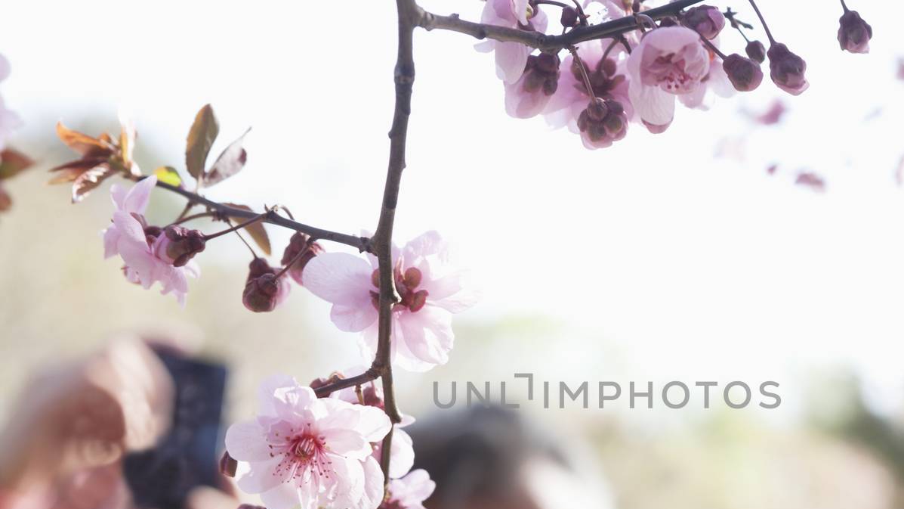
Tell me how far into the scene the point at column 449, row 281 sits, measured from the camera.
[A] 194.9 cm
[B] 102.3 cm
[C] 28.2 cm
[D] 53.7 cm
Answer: C
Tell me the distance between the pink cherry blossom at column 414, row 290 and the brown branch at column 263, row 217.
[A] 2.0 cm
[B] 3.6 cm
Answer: B
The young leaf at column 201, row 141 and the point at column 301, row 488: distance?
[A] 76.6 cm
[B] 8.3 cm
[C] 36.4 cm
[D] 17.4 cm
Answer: B
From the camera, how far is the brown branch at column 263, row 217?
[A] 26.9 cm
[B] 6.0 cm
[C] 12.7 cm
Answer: A
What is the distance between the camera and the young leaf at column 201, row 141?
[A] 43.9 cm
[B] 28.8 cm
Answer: B
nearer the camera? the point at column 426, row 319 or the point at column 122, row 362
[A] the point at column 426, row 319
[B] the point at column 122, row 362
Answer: A
